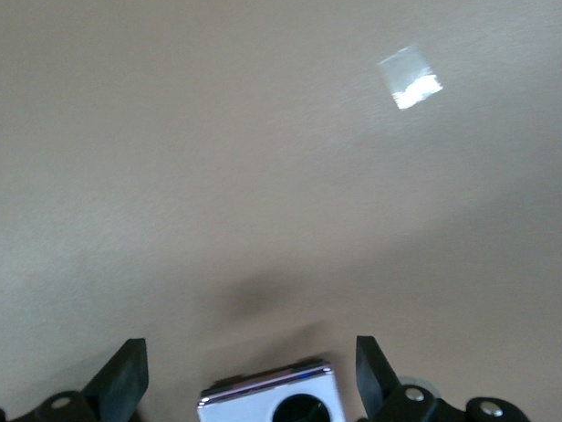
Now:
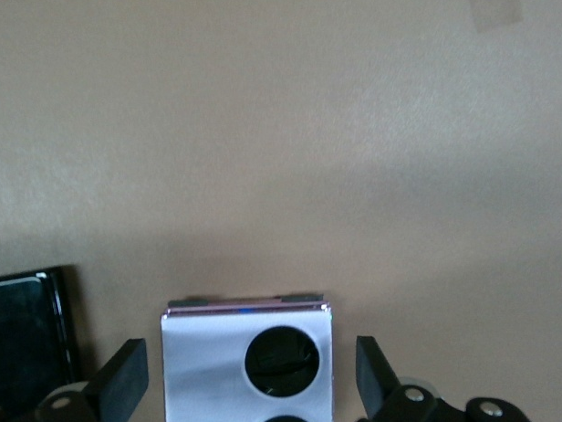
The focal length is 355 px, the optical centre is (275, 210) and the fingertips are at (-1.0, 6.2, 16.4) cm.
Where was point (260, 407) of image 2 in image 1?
out of view
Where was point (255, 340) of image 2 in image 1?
[276, 410]
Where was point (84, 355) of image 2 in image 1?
out of view
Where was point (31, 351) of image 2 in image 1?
out of view
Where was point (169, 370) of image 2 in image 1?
out of view
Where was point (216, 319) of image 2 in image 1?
[241, 400]
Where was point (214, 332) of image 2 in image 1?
[241, 411]
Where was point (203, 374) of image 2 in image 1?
out of view
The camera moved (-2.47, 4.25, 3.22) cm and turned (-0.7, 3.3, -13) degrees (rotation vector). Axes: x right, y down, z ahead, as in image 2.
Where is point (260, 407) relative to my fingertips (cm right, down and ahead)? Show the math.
In image 1: out of view, so can't triangulate
Depth: about 15.2 cm
Right of the camera = (x - centre x) * depth / focal length = (260 - 275) * 15.2 / 355 = -0.6 cm
Down from the camera = (y - centre y) * depth / focal length = (407 - 210) * 15.2 / 355 = 8.4 cm
From the fingertips = (right, down, depth) - fingertips = (-0.6, 8.4, 15.2) - (-1.0, 6.2, 16.4) = (0.4, 2.2, -1.2) cm
If I closed now, would that point be between the fingertips? no
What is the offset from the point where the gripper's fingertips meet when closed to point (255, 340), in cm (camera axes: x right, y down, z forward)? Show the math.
In image 1: (276, 410)
Lens distortion: small
Corrected for the turn = (276, 410) rotated by (0.7, -3.3, 13) degrees = (211, 398)
Shift in y = 398 - 340 = 58 px
Pixels from centre = 398 - 210 = 188 px
Depth = (focal length * move down - pixels from centre * move ahead) / shift = (355 * 4.25 - 188 * 3.22) / 58 = (1508.75 - 605.36) / 58 = 903.39 / 58 = 15.6 cm
Right of the camera = (x - centre x) * depth / focal length = (255 - 275) * 15.6 / 355 = -0.9 cm
Down from the camera = (y - centre y) * depth / focal length = (340 - 210) * 15.6 / 355 = 5.7 cm
From the fingertips = (right, down, depth) - fingertips = (-0.9, 5.7, 15.6) - (-1.0, 6.2, 16.4) = (0.1, -0.5, -0.8) cm
If I closed now, would that point be between the fingertips? yes
